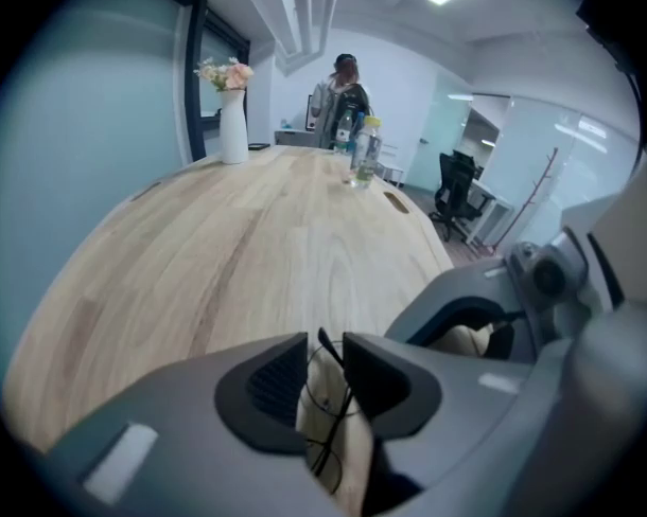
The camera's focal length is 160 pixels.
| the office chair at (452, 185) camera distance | 59.1 inches. |
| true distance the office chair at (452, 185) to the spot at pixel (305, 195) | 82.6 inches. |
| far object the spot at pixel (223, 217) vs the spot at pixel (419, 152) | The spot at pixel (419, 152). |
